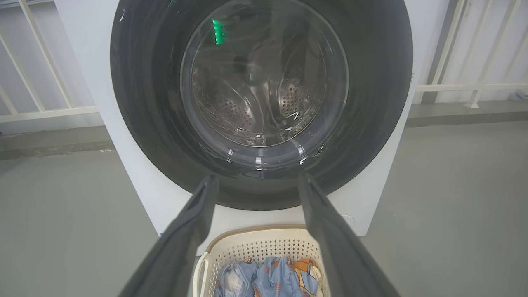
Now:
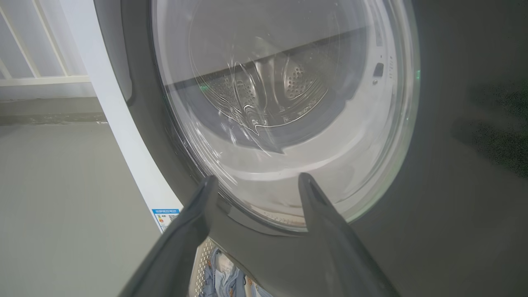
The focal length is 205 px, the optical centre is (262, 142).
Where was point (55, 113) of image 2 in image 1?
[60, 144]
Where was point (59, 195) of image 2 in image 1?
[68, 225]
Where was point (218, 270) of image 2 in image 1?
[227, 290]
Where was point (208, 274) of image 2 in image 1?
[218, 293]
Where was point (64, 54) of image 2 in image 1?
[68, 88]
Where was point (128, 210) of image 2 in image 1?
[136, 235]
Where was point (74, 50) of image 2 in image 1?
[77, 84]
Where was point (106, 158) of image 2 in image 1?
[112, 185]
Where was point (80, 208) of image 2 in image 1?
[89, 237]
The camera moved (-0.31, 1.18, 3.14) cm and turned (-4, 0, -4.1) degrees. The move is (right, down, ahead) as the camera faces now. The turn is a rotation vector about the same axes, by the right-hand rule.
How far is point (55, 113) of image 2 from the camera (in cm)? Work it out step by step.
Same point in image 1: (60, 144)
Lens distortion: too large to triangulate
Estimated depth ~ 104.1 cm
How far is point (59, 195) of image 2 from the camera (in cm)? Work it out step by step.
Same point in image 1: (68, 225)
Lens distortion: too large to triangulate
Estimated depth ~ 68.4 cm
